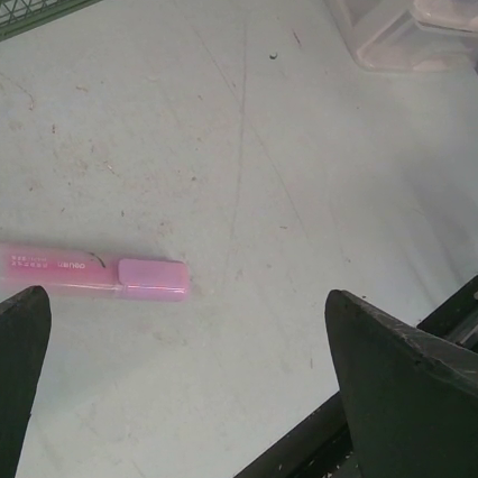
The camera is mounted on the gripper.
To be level with the pink highlighter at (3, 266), the gripper must still advance 5.6 cm.
The lateral correction needed for the pink highlighter is to the left.
